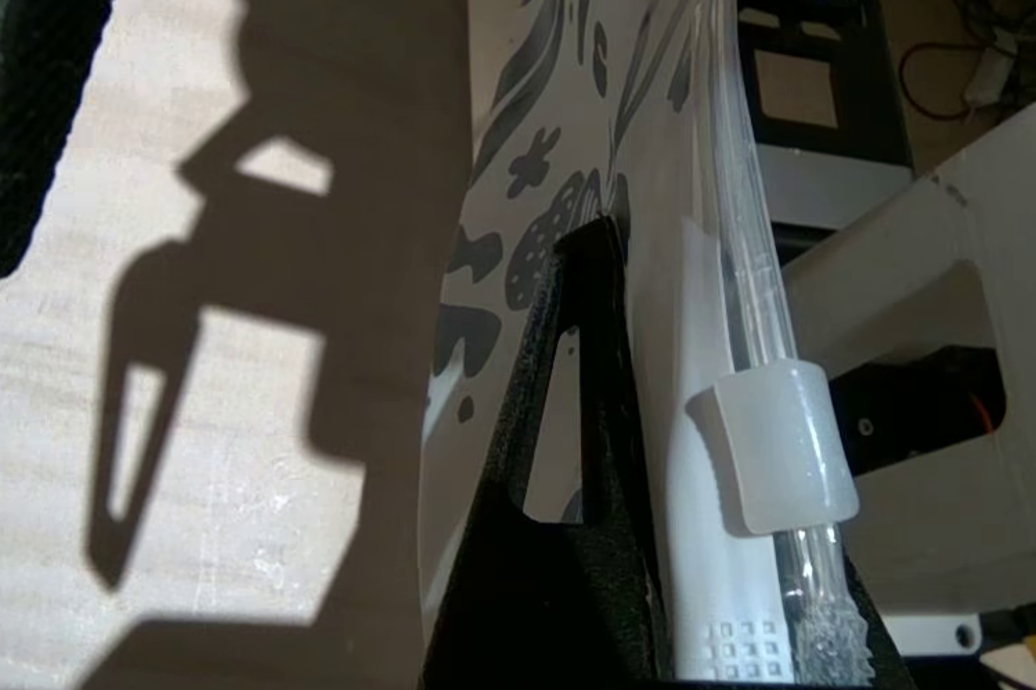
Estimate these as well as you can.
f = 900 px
> Looking at this picture, how long is the slider seen at 775,441?
about 12 mm
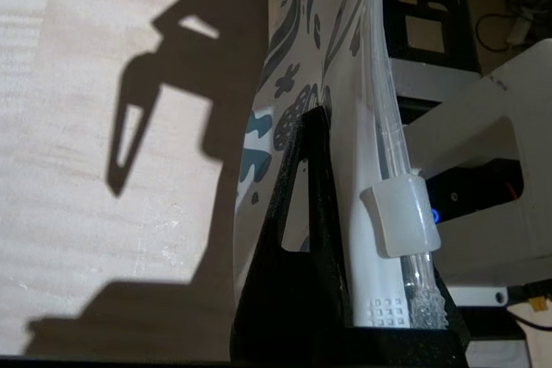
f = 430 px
> Looking at this picture, how long is the white slider seen at 401,213?
about 12 mm
